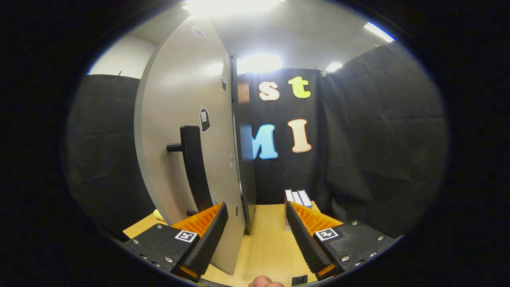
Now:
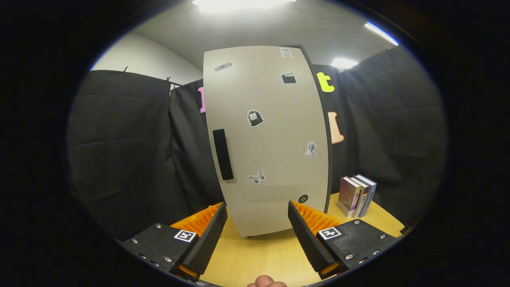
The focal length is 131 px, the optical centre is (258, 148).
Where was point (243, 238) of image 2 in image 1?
hidden
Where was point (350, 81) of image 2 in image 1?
[330, 86]
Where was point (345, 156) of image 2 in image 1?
[310, 167]
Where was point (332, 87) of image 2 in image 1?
[308, 93]
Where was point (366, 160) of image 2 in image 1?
[335, 173]
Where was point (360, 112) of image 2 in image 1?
[335, 121]
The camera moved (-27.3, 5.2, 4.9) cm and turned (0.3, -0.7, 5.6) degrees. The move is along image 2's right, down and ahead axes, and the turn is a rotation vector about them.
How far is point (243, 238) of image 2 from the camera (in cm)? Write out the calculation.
In image 1: hidden, so can't triangulate
Depth: about 48.9 cm
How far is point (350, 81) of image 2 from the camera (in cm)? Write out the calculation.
In image 1: (330, 86)
Lens distortion: too large to triangulate
Depth: about 79.6 cm
